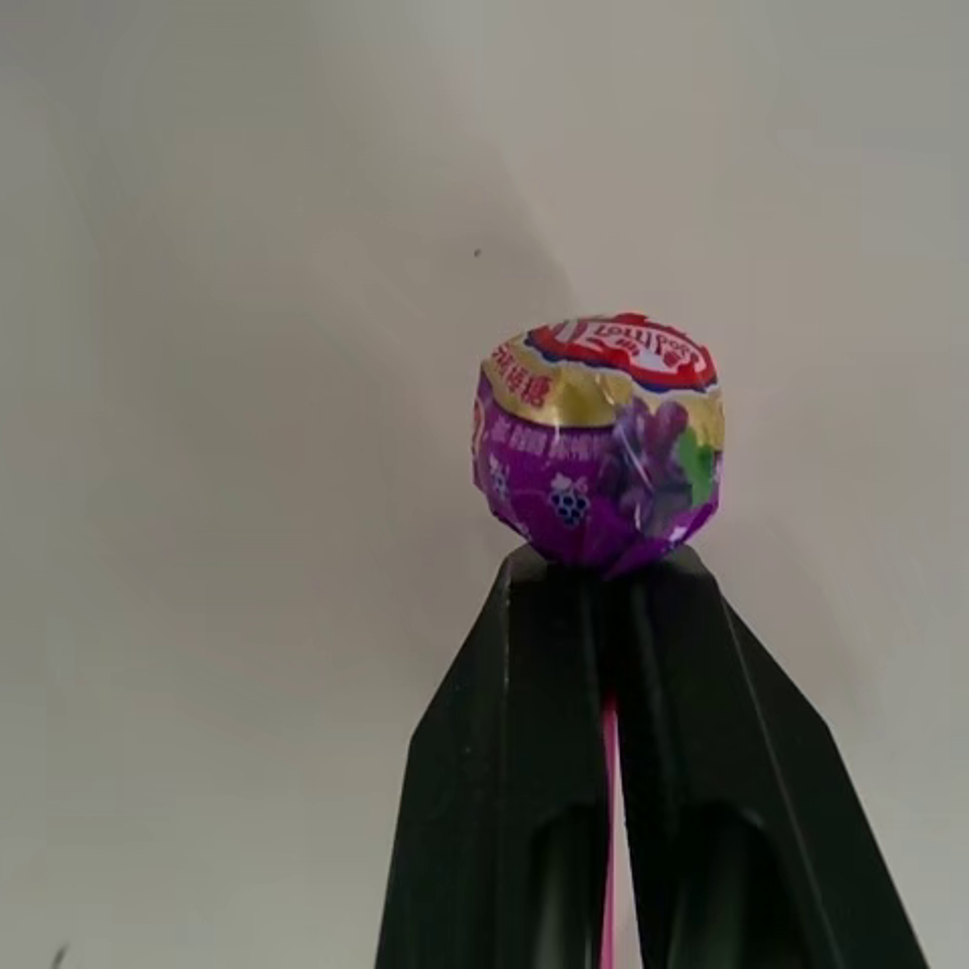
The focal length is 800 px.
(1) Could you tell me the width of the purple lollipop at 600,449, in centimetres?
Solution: About 2.6cm.
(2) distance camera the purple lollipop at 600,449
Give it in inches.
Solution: About 3.0in.
